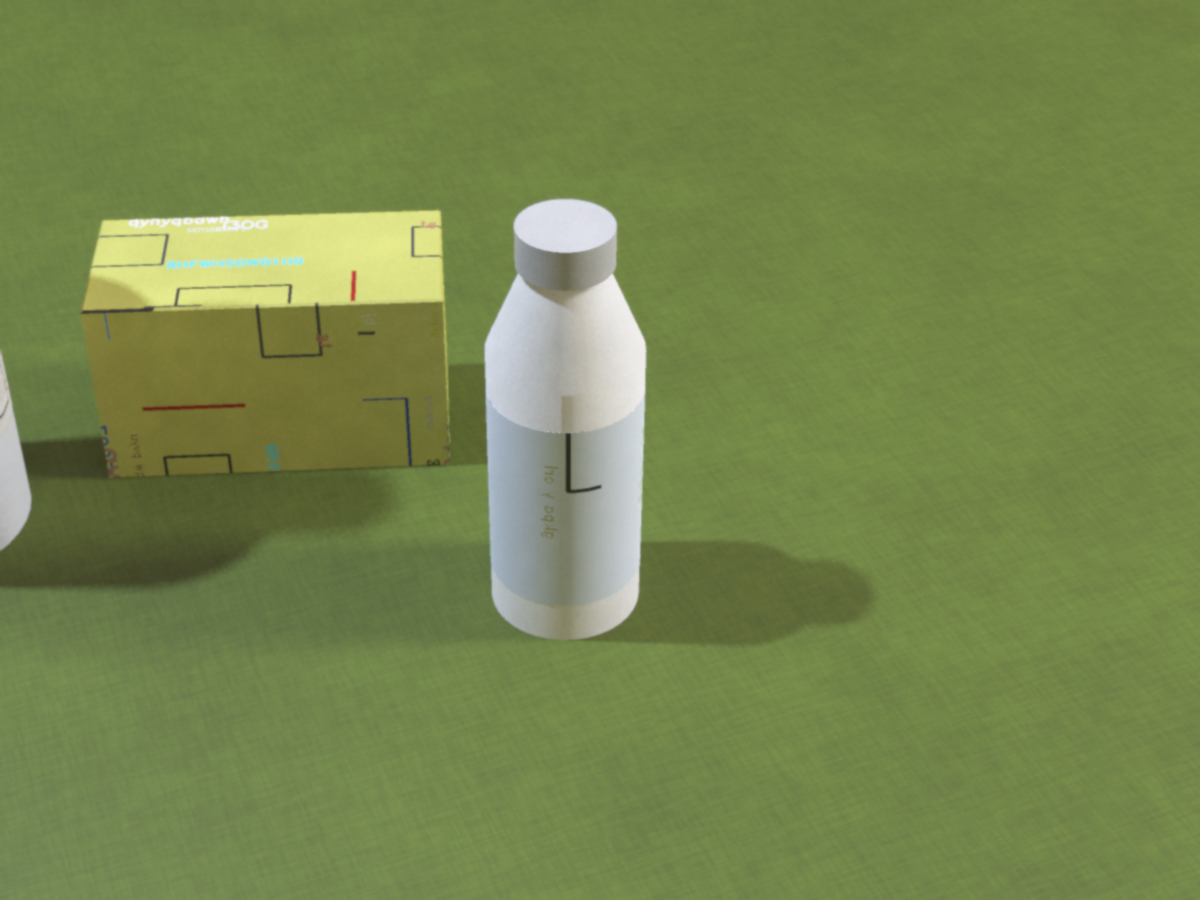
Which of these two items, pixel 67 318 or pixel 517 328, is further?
pixel 67 318

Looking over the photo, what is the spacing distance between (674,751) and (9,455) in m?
0.249

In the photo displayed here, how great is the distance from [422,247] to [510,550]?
12.9 cm

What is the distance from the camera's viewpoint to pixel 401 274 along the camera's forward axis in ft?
2.244

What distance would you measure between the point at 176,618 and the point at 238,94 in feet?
1.216

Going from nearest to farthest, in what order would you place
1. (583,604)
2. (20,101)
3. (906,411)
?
(583,604) → (906,411) → (20,101)

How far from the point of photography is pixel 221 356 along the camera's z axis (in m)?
0.679

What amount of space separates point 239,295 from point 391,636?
12.9 cm

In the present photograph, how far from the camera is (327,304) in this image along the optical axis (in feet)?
2.197

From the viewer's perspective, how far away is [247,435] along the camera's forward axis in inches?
27.57

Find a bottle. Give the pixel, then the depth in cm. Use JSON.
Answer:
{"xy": [565, 429], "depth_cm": 59.1}

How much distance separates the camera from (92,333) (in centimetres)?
66.9

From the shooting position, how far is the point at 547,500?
0.608 metres

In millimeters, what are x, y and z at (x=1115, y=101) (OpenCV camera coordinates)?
(247, -167, 946)

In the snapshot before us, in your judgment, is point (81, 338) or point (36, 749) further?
point (81, 338)

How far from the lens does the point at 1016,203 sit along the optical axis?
0.869m

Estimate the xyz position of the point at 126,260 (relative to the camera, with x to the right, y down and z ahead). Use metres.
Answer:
(-0.165, -0.066, 0.689)

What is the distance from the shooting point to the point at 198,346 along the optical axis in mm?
676
